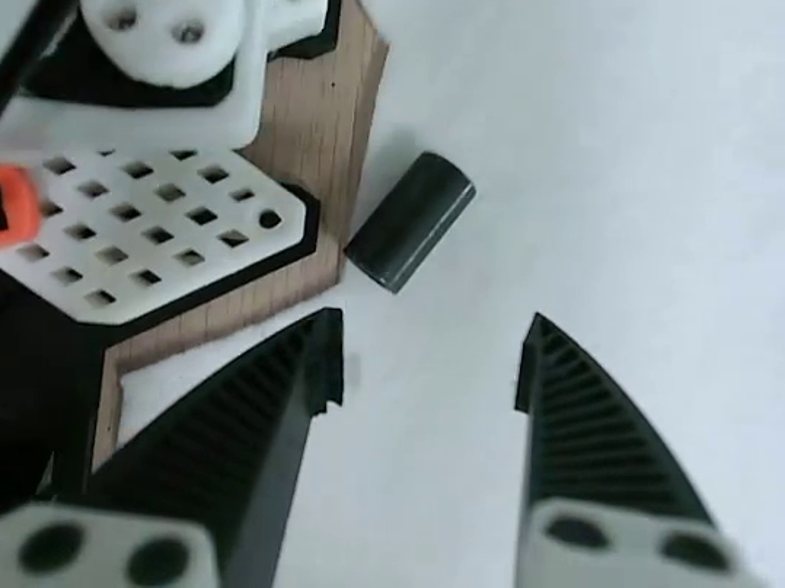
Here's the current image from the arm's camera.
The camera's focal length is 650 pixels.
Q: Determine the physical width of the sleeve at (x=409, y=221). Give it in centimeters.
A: 1.8
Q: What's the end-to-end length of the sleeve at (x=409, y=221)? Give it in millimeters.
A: 35
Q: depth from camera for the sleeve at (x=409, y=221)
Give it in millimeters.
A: 162
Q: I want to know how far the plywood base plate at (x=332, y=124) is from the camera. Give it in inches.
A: 7.0
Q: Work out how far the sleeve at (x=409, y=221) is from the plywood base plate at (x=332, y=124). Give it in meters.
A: 0.037
